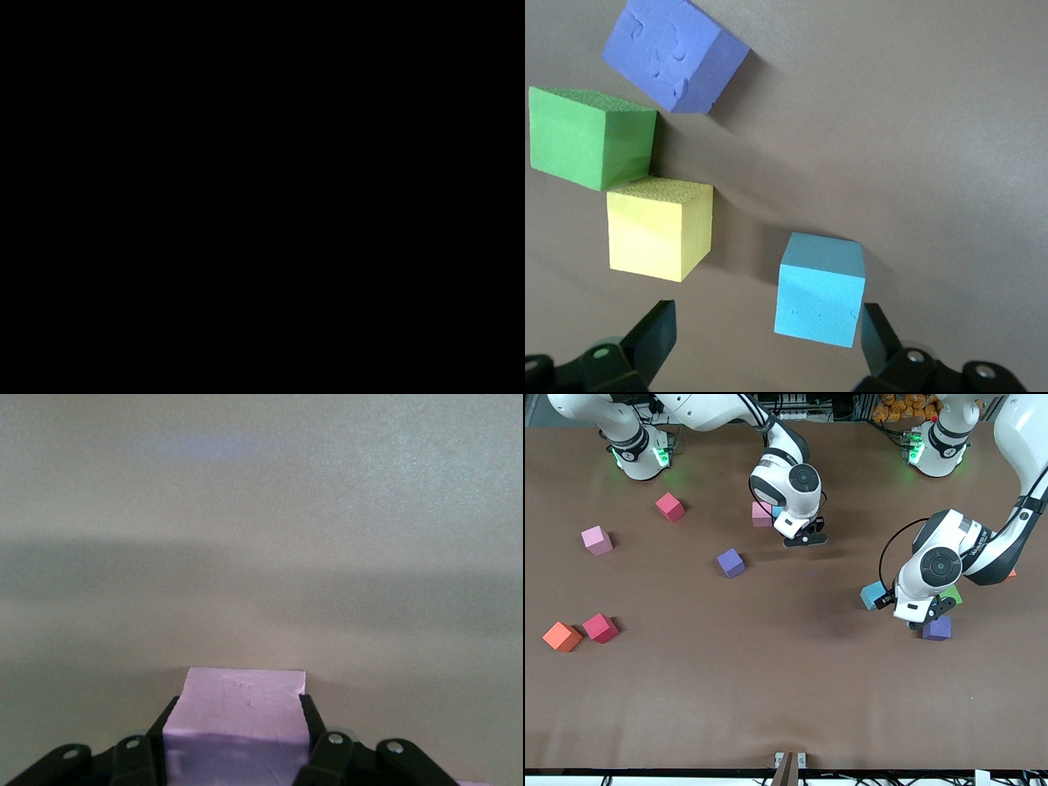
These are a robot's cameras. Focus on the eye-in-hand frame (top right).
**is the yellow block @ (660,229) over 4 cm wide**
Yes.

